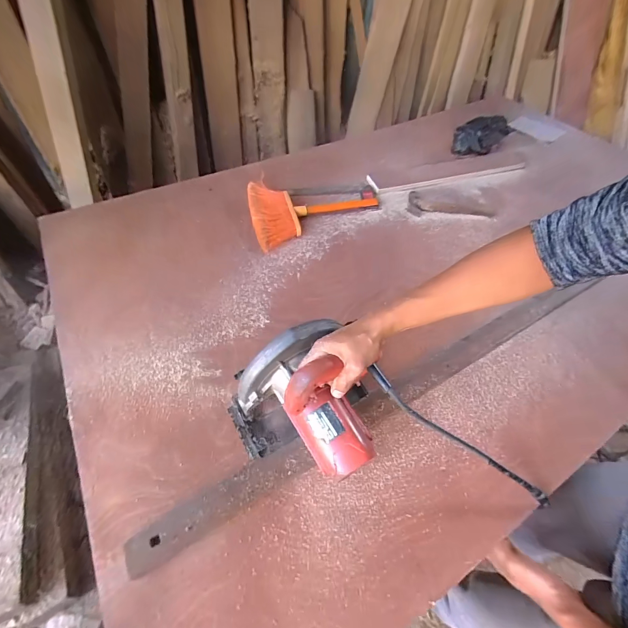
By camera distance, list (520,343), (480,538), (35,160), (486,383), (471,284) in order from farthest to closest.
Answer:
(35,160) > (520,343) > (486,383) > (480,538) > (471,284)

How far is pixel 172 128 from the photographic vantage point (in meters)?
1.532

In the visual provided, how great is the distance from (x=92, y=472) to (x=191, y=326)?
31.6cm

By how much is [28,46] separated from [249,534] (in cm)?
183.6

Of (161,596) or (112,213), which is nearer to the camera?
(161,596)

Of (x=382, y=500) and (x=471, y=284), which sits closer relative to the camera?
(x=471, y=284)

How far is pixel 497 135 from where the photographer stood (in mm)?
1125

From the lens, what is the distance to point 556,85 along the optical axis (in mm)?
1705

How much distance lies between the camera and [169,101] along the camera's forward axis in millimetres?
1405

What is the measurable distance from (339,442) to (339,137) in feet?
7.561

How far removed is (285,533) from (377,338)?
334 mm

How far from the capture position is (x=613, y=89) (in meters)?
1.571

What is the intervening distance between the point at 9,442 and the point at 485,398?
1.365 meters

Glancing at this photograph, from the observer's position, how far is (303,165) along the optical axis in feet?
3.698

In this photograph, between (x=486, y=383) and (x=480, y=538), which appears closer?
(x=480, y=538)

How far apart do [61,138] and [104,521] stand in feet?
5.029

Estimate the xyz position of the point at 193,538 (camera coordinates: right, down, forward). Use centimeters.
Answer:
(-18.0, 33.4, 43.3)

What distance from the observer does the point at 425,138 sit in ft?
4.213

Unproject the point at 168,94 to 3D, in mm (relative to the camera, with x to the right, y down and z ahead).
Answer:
(-647, -970, 1369)

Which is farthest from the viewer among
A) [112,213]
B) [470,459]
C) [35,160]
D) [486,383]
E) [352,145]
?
[35,160]

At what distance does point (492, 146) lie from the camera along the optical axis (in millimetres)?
1112

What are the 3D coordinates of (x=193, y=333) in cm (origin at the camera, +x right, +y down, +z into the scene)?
(-26.9, 4.5, 66.5)

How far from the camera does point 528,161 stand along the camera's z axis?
111.9 cm
